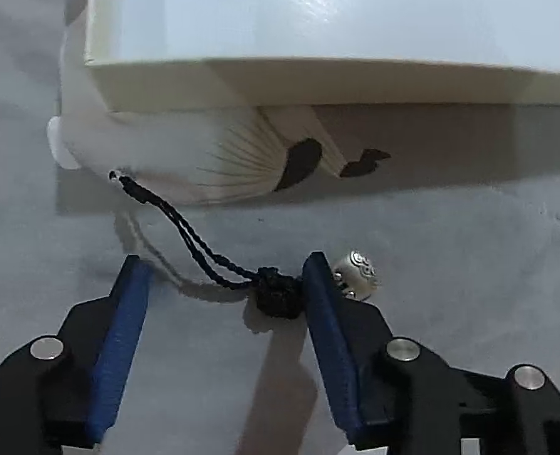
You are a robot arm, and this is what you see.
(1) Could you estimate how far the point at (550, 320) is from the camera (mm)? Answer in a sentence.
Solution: In camera coordinates, the point at (550, 320) has a depth of 149 millimetres.
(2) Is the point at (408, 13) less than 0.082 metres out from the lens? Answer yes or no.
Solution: No
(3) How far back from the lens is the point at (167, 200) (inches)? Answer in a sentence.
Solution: The estimated depth of the point at (167, 200) from the camera is 5.0 inches.
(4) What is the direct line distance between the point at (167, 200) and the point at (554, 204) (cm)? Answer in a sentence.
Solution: Between the point at (167, 200) and the point at (554, 204), the distance is 14.9 centimetres.
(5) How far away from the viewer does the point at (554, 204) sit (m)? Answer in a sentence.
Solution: From the viewpoint of this photo, the point at (554, 204) is 0.155 metres away.
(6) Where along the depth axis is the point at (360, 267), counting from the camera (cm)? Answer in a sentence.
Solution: The z-distance from the camera to the point at (360, 267) is 13.6 centimetres.
